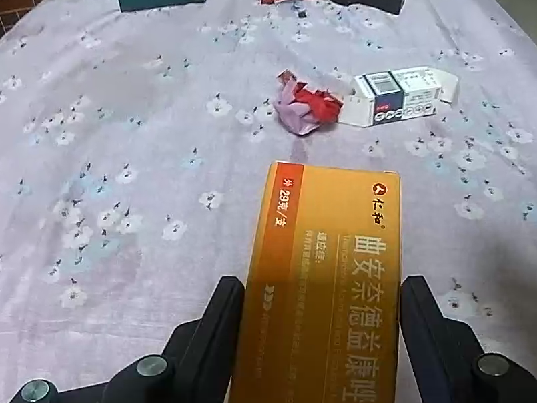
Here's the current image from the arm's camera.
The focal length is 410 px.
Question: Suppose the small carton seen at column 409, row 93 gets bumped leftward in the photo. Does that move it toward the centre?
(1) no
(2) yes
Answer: 2

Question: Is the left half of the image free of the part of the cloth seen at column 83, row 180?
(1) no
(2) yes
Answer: 1

